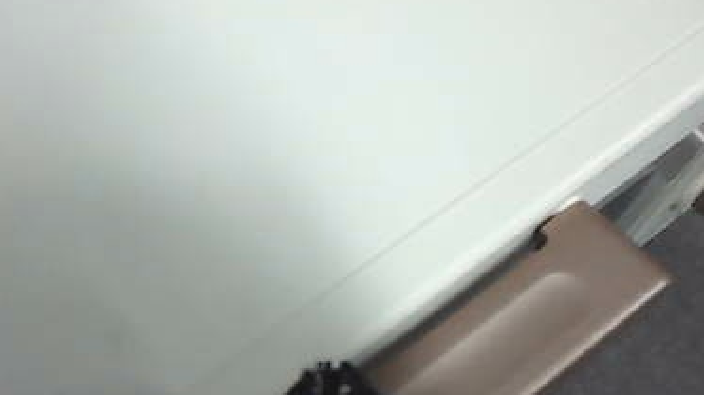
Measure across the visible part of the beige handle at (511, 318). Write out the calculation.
Actual size ≈ 2.2 cm
Edges: (484, 286), (558, 375)
Apparent size = √((558 - 484)² + (375 - 286)²) = 116 px
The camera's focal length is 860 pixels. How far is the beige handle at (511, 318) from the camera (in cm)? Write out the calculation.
Depth = focal length × actual size / apparent size = 860 × 2.2 / 116 = 16.3 cm
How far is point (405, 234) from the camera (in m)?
0.172
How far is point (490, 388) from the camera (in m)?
0.162
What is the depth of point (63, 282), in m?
0.164
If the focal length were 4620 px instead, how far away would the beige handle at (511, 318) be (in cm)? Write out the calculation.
Depth = focal length × actual size / apparent size = 4620 × 2.2 / 116 = 87.6 cm
